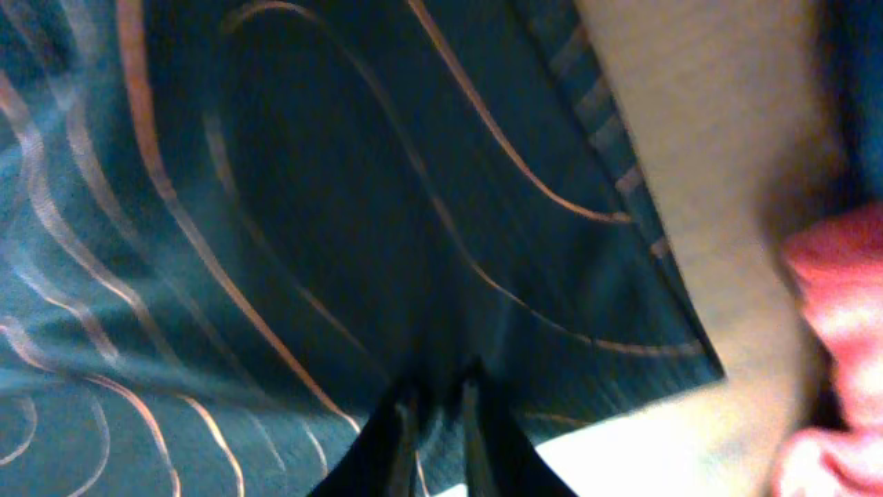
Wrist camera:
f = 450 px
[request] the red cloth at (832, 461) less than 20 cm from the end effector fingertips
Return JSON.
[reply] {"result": true}
